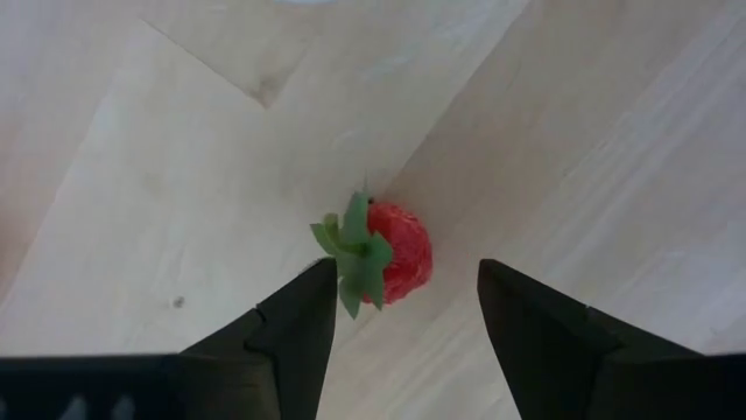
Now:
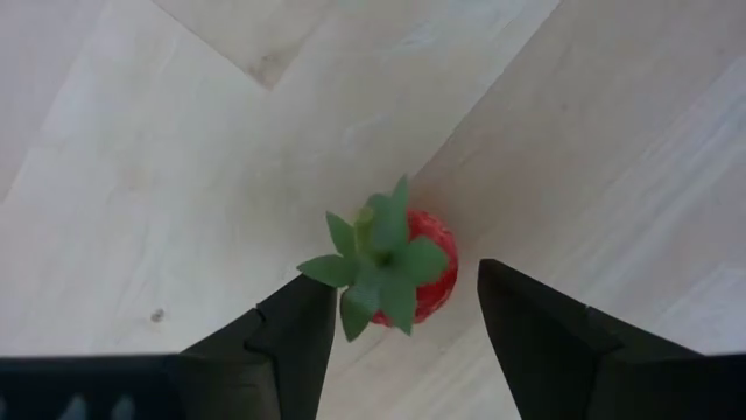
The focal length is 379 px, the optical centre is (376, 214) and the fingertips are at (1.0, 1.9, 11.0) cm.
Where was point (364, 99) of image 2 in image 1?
[348, 112]
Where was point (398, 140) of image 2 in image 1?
[379, 144]
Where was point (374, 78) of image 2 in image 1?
[357, 95]
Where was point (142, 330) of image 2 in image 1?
[165, 315]
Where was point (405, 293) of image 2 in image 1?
[377, 276]
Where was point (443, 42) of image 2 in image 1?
[414, 63]
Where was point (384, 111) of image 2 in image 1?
[366, 121]
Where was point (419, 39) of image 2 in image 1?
[395, 60]
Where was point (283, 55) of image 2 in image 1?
[279, 78]
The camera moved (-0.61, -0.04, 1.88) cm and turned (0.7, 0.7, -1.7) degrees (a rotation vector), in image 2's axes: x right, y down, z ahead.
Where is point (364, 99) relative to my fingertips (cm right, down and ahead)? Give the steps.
Same point in image 1: (348, 112)
Lens distortion: small
Without the rotation = (348, 112) rotated by (-0.7, -0.7, 1.7) degrees = (346, 116)
Disparity in x = 346 − 364 = -18 px
Pixels from centre = 346 − 376 = -30 px
Depth = (focal length × move right − pixels from centre × move ahead) ÷ disparity = (379 × (-0.61) − (-30) × 1.88) ÷ (-18) = (-231.19 − (-56.4)) ÷ (-18) = -174.79 ÷ (-18) = 9.7 cm
Right of the camera = (x − centre x) × depth ÷ focal length = (364 − 376) × 9.7 ÷ 379 = -0.3 cm
Down from the camera = (y − centre y) × depth ÷ focal length = (99 − 214) × 9.7 ÷ 379 = -2.9 cm
Offset = (right, down, depth) − fingertips = (-0.3, -2.9, 9.7) − (1.0, 1.9, 11.0) = (-1.3, -4.8, -1.3) cm
Would the fingertips close on that exact spot? no
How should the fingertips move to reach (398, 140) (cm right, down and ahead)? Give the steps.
Same point in image 1: (379, 144)
Lens distortion: small
Without the rotation = (379, 144) rotated by (-0.7, -0.7, 1.7) degrees = (376, 149)
Disparity in x = 376 − 398 = -22 px
Pixels from centre = 376 − 376 = 0 px
Depth = (focal length × move right − pixels from centre × move ahead) ÷ disparity = (379 × (-0.61) − 0 × 1.88) ÷ (-22) = (-231.19 − 0) ÷ (-22) = -231.19 ÷ (-22) = 10.5 cm
Right of the camera = (x − centre x) × depth ÷ focal length = (398 − 376) × 10.5 ÷ 379 = 0.6 cm
Down from the camera = (y − centre y) × depth ÷ focal length = (140 − 214) × 10.5 ÷ 379 = -2.1 cm
Offset = (right, down, depth) − fingertips = (0.6, -2.1, 10.5) − (1.0, 1.9, 11.0) = (-0.4, -4.0, -0.5) cm
Would the fingertips close on that exact spot? no
